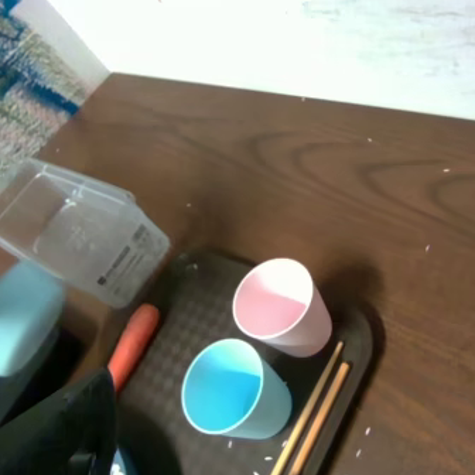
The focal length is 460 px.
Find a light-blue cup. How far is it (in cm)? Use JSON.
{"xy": [236, 399], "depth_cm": 42.1}
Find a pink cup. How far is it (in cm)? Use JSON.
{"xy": [280, 314], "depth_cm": 43.0}
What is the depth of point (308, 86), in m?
0.659
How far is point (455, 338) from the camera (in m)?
0.409
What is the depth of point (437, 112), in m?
0.560
